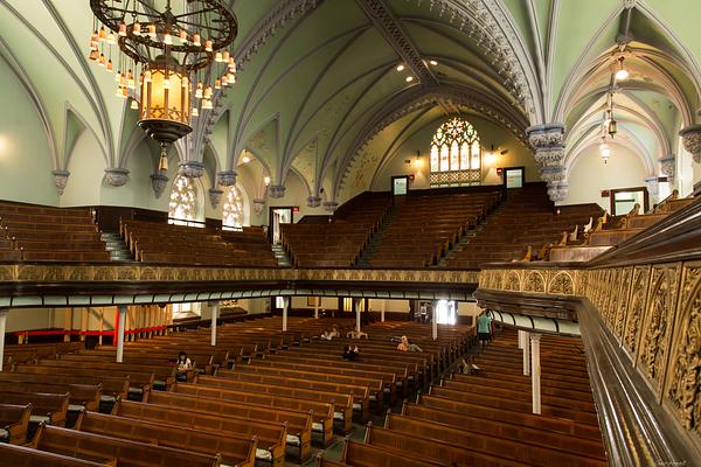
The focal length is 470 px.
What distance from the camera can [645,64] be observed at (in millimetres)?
15062

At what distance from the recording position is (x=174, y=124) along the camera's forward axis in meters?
9.38

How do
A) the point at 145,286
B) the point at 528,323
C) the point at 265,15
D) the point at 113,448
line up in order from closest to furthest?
the point at 113,448
the point at 528,323
the point at 145,286
the point at 265,15

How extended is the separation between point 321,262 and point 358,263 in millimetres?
1670

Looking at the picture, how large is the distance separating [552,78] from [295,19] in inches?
403

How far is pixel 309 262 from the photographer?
71.1ft

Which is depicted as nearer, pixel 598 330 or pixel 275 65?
pixel 598 330

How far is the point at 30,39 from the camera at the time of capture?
16172 millimetres

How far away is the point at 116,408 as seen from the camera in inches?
323

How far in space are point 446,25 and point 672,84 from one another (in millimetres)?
8275

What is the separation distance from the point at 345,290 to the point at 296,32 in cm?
1091

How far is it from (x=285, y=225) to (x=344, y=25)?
34.6 ft

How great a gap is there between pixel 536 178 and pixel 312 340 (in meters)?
17.0

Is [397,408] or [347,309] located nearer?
[397,408]

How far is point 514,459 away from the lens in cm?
579

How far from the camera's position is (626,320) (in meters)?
2.51

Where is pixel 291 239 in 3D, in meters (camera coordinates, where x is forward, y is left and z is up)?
(23.97, 3.01, -0.33)

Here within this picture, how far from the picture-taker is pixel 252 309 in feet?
93.8

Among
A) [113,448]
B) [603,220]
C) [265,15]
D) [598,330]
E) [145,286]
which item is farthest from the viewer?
[265,15]

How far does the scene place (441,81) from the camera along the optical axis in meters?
25.1

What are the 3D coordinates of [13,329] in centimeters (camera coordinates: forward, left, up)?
(1691, 1215, -347)

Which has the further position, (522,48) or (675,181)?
(675,181)

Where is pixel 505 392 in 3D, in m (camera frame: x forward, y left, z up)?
(9.41, -3.10, -3.20)
